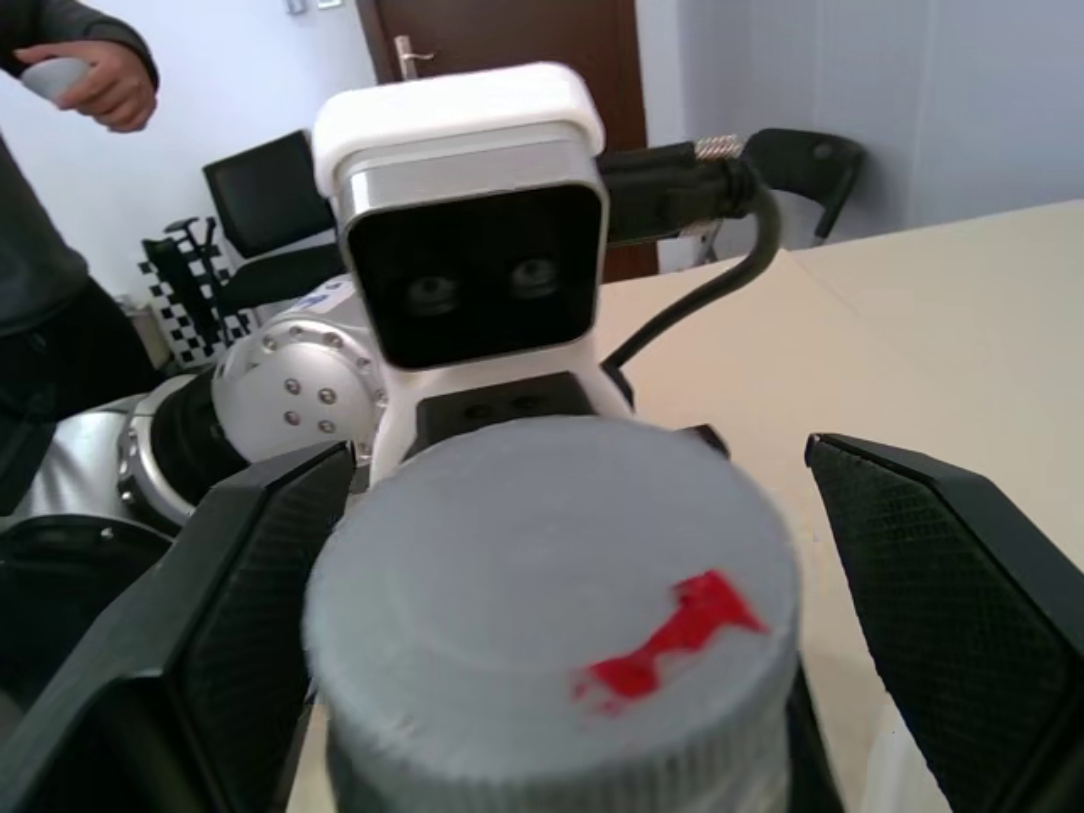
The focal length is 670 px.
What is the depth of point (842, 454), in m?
0.09
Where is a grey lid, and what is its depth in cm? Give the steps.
Pixel: (520, 554)
Edge pixels: (307, 617), (796, 613)
Size in the image = √((796 − 307)² + (617 − 613)²) = 489 px
Real size ≈ 4.6 cm
Distance from the camera = focal length × real size / size in the image = 670 × 4.6 / 489 = 6.3 cm
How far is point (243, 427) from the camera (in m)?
0.22
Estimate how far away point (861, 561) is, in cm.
8.7
